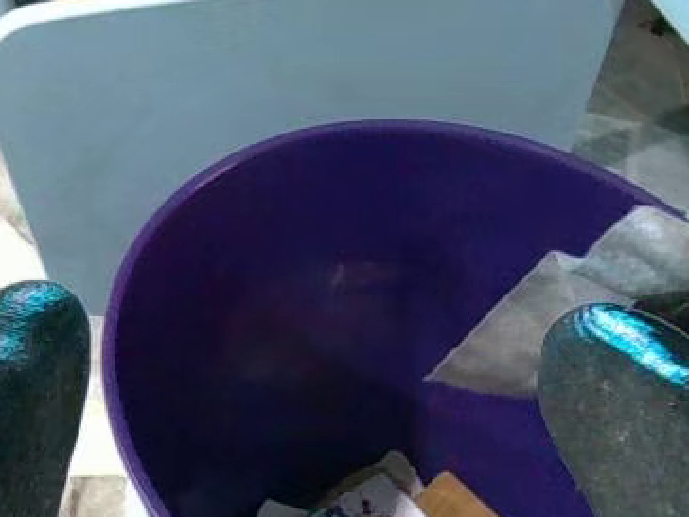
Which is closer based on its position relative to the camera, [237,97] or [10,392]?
[10,392]

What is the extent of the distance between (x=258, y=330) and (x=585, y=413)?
1.183 ft

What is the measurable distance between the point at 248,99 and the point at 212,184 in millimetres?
77

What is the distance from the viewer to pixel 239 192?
37.9 centimetres

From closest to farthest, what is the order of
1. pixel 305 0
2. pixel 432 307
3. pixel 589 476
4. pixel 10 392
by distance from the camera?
pixel 10 392
pixel 589 476
pixel 305 0
pixel 432 307

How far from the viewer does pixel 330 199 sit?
1.377 ft

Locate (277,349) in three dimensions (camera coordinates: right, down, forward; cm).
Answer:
(-4.1, 5.5, 46.7)

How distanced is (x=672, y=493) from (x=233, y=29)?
0.35 m

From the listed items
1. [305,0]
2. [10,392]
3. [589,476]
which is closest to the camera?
[10,392]

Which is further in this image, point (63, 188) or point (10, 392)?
point (63, 188)

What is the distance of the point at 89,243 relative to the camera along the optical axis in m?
0.45

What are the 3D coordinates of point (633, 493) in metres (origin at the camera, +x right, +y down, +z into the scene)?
(0.031, 0.025, 0.086)

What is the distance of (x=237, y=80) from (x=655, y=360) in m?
0.35

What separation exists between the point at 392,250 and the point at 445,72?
107mm

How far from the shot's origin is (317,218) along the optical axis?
0.42 metres

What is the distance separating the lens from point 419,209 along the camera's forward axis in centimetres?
43.7

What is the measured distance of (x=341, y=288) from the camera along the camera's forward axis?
1.532ft

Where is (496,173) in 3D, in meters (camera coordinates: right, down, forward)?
(0.079, -0.045, 0.418)

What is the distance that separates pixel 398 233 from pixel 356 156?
0.06 meters

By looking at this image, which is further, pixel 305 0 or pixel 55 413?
pixel 305 0

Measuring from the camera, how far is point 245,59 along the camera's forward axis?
0.40 m

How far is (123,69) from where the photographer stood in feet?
1.25

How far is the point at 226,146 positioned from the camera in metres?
0.43
